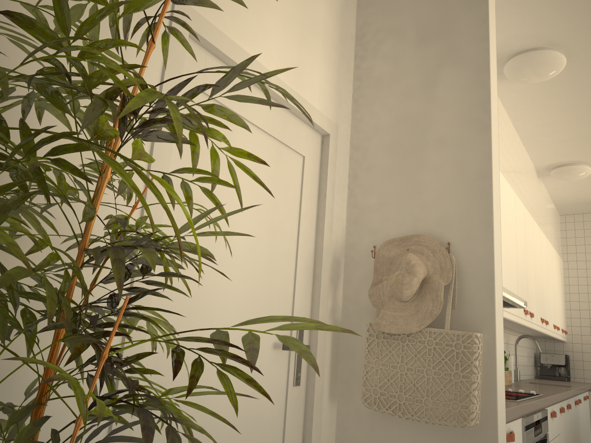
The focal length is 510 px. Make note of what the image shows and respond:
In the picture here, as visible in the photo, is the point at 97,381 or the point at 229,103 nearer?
the point at 97,381

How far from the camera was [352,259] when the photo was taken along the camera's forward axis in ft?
7.05

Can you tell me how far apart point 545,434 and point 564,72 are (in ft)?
7.12

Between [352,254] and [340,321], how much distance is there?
28 centimetres

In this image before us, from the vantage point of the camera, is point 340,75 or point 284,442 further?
point 340,75

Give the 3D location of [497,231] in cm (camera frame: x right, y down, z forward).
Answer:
(76, 5, 192)

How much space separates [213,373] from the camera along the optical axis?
1514 mm

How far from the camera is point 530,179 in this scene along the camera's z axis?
180 inches

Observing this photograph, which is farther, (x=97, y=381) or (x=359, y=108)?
(x=359, y=108)

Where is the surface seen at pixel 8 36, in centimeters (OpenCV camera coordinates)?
(-45, -29, 81)

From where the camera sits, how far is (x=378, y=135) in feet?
7.31

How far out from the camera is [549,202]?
220 inches

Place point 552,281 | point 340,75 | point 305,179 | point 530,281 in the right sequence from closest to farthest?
point 305,179
point 340,75
point 530,281
point 552,281

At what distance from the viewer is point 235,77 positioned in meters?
0.74

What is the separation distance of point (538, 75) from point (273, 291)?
233 centimetres

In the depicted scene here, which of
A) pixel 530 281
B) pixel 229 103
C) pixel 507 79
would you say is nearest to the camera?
pixel 229 103

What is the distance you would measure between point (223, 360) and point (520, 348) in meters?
5.30

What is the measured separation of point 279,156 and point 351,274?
606 mm

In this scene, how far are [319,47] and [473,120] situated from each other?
0.69 metres

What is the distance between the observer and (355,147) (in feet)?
7.47

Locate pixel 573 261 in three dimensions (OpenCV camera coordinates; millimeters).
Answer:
(3334, 525, 6128)

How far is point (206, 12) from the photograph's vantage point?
1547 mm

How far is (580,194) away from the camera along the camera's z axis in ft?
18.0
